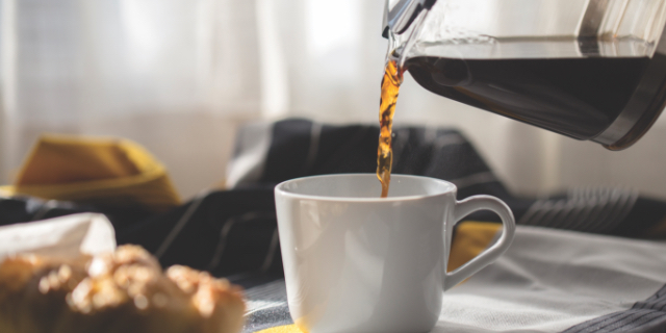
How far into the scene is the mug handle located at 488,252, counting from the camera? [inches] Somewhere near 14.4 in.
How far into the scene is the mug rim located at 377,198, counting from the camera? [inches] Somewhere near 13.9 in.
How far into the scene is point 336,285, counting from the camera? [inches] Somewhere near 13.1 in.
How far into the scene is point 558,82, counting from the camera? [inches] Somewhere near 13.6 in.
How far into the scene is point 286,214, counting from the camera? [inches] Somewhere near 13.5 in.
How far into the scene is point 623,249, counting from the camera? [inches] Somewhere near 17.9 in.
